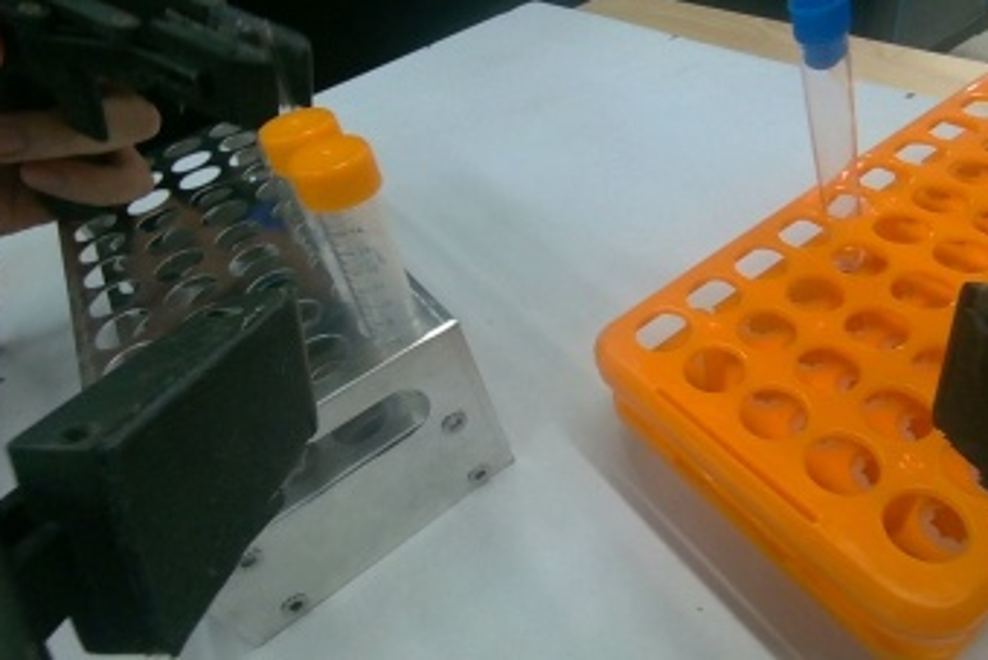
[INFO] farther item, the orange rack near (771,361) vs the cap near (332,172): the orange rack
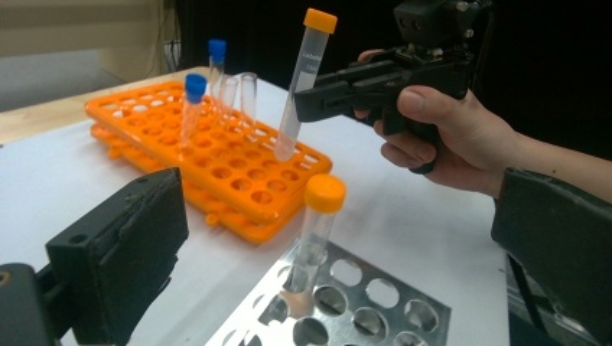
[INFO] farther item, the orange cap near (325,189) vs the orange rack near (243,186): the orange rack
